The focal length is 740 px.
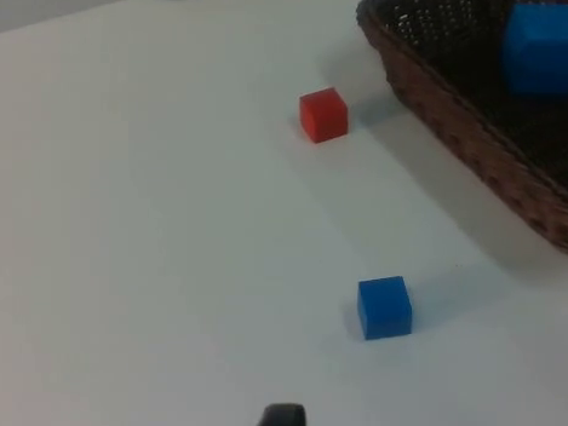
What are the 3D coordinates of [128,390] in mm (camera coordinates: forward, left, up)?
(446, 92, -106)

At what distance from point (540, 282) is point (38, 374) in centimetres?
32.3

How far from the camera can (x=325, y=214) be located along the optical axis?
0.535 meters

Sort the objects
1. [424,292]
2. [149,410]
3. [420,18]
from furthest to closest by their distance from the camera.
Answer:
[420,18]
[424,292]
[149,410]

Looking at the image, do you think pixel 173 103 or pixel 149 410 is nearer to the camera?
pixel 149 410

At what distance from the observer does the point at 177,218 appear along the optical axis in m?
0.541

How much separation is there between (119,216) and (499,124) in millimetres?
295

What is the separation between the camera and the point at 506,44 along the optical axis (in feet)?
1.908

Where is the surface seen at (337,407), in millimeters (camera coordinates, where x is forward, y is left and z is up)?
(429, -31, -114)

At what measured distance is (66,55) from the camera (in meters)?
0.685

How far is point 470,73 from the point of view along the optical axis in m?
0.617

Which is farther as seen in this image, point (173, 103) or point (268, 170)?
point (173, 103)

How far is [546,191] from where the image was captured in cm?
44.6

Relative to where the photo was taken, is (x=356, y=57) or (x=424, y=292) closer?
(x=424, y=292)

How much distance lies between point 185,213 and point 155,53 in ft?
0.661

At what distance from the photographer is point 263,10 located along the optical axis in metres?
0.720

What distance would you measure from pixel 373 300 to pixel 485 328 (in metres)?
0.077

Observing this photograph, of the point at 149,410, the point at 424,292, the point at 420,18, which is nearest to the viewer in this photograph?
the point at 149,410

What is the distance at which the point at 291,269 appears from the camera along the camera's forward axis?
1.650 ft

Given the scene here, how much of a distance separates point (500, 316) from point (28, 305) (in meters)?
0.305

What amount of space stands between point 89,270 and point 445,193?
0.847 feet

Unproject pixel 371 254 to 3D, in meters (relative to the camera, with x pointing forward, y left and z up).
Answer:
(0.507, -0.060, -0.029)

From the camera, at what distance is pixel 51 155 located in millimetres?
594
